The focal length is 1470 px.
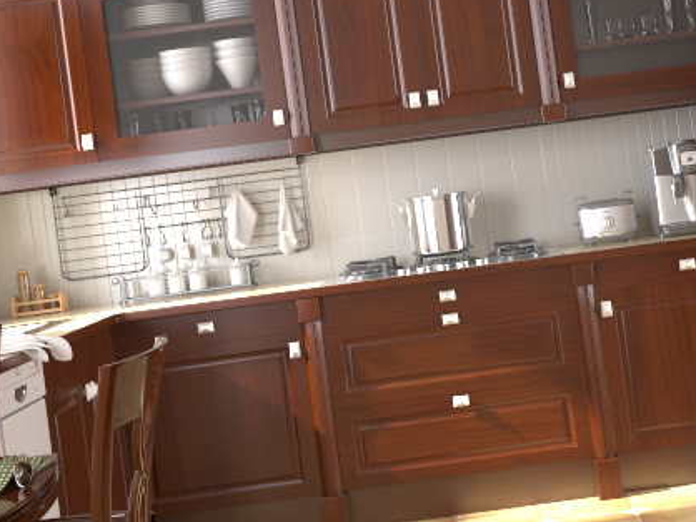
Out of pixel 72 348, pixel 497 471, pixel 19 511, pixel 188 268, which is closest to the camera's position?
pixel 19 511

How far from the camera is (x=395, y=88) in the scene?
16.2ft

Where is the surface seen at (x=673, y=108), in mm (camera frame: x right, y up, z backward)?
(1196, 559, -5307)

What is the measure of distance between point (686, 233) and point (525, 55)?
812mm

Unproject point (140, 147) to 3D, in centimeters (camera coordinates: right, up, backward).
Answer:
(-69, 38, -500)

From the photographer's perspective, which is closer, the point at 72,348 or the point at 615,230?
the point at 72,348

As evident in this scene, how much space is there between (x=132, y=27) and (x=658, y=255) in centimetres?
191

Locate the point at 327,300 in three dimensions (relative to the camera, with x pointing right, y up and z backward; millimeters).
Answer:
(-64, -125, -4865)

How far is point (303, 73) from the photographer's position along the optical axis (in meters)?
4.96

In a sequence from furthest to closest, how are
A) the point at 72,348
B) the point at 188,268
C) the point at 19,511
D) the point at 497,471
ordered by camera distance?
the point at 188,268, the point at 497,471, the point at 72,348, the point at 19,511

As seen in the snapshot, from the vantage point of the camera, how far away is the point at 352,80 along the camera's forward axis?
4.94 meters

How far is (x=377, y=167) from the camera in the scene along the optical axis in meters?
5.41

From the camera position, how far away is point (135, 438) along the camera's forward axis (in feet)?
6.68

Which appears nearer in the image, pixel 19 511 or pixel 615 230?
pixel 19 511

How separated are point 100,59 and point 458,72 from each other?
120 centimetres

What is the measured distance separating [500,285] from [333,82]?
34.7 inches

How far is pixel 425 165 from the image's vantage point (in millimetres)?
5391

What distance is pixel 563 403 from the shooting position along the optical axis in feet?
15.9

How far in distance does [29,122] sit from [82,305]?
2.63ft

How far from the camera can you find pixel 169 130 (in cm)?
500

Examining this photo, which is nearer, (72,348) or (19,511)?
(19,511)

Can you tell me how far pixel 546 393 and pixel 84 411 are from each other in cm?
146

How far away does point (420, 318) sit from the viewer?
4.85m
